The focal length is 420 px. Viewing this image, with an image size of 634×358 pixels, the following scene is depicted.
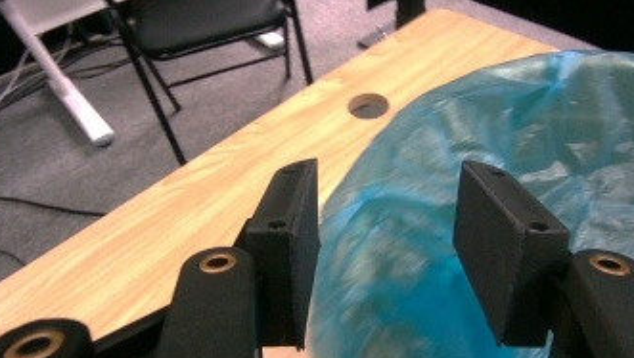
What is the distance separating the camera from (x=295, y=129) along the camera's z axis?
48.6cm

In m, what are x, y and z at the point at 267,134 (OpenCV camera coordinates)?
(-0.056, -0.051, 0.485)

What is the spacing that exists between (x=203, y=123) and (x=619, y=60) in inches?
55.14

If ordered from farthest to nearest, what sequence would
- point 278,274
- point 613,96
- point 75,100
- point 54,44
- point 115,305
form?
point 54,44 → point 75,100 → point 115,305 → point 613,96 → point 278,274

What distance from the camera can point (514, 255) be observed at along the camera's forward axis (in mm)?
73

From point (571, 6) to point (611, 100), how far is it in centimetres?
130.6

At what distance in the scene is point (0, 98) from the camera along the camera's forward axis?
1.650 meters

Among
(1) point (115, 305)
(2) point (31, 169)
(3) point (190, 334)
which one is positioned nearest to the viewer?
(3) point (190, 334)

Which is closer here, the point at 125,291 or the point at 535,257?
the point at 535,257

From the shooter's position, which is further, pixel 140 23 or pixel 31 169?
pixel 31 169

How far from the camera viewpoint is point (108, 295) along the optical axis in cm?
37.1

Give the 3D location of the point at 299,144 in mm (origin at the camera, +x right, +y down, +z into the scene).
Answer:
(-18, -38, 468)

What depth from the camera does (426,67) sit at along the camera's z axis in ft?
1.752

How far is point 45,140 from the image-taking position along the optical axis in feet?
4.990

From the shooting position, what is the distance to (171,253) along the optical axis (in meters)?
0.392

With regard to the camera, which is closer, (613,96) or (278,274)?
(278,274)

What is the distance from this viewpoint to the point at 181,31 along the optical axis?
1024 millimetres

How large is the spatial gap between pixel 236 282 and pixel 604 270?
0.060 meters

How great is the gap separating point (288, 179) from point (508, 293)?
53mm

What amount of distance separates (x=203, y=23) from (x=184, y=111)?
0.553m

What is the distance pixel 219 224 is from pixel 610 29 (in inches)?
51.62

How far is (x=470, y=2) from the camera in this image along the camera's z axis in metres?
1.661

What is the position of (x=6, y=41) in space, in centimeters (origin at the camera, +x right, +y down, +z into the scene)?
(-121.5, -54.2, 173.4)
